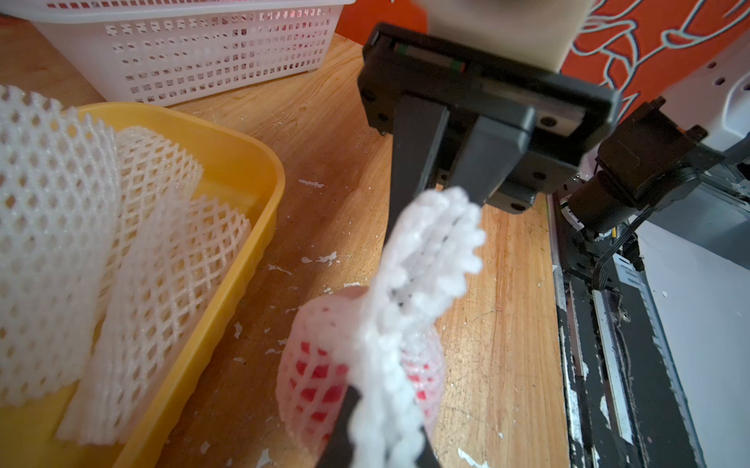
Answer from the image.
- how much do we translate the arm in the plane at right angles to the fingers to target the yellow plastic tray at (243, 171)
Spell it out.
- Five inches left; one inch up
- how far do I still have to push forward to be even with the yellow plastic tray at (243, 171)
Spell it out.
- Seven inches
